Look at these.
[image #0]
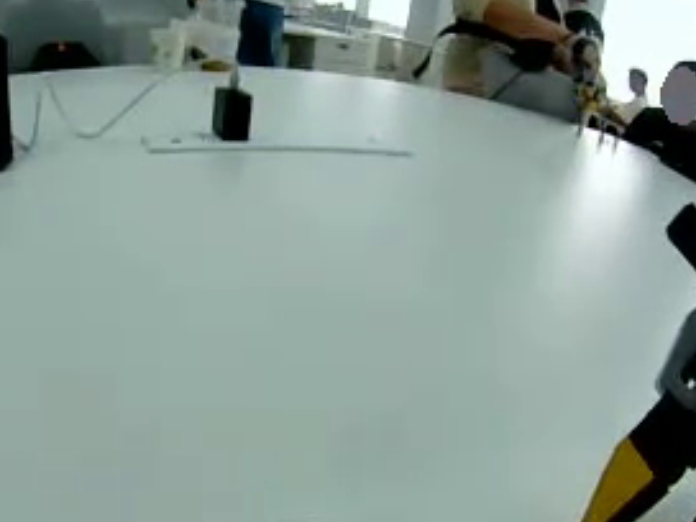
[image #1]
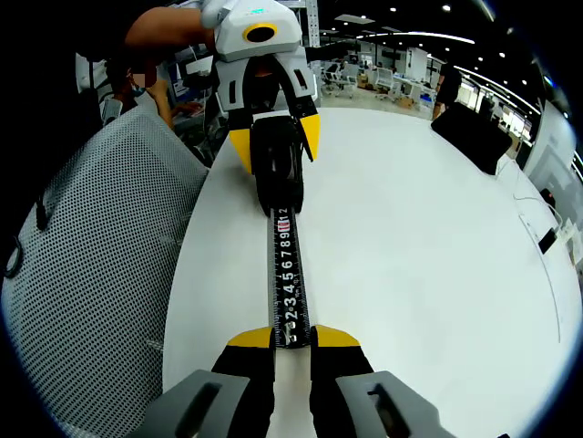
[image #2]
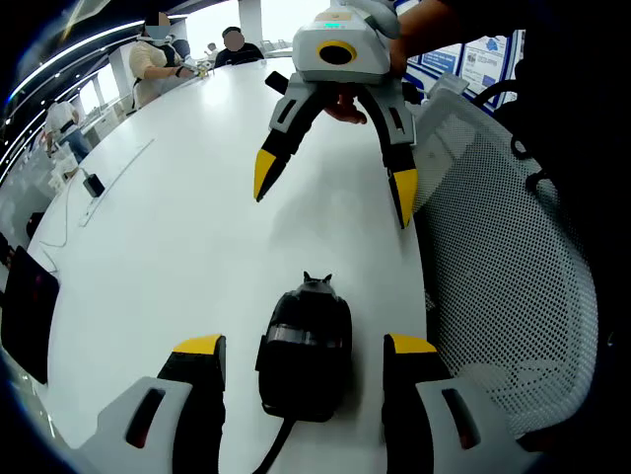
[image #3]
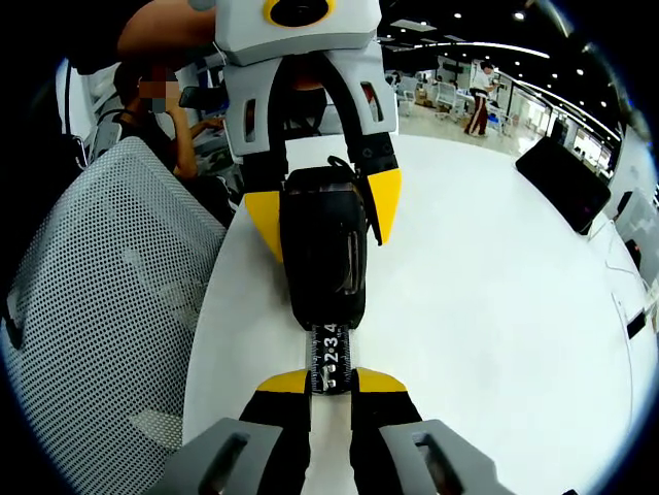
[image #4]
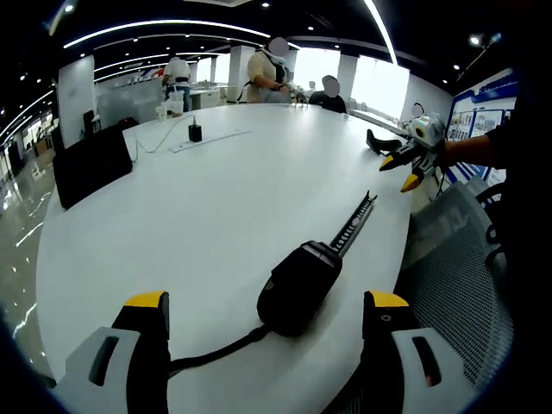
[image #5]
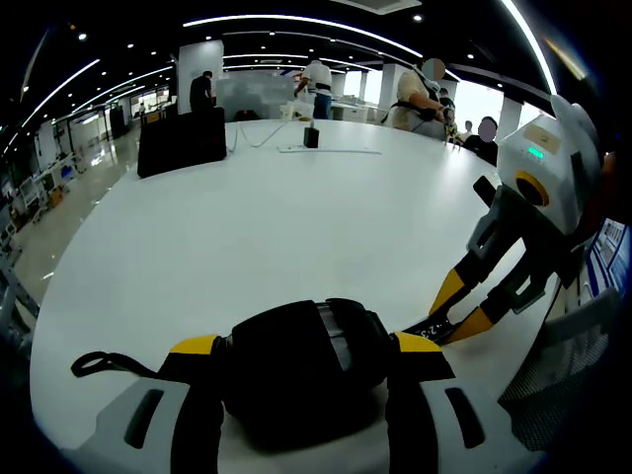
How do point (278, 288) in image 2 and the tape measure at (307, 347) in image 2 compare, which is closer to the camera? The tape measure at (307, 347) in image 2, it seems.
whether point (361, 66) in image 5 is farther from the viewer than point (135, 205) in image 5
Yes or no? yes
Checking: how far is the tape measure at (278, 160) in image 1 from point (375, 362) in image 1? About 17.8 cm apart.
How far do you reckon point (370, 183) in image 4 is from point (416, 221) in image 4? It comes to 16.3 cm.
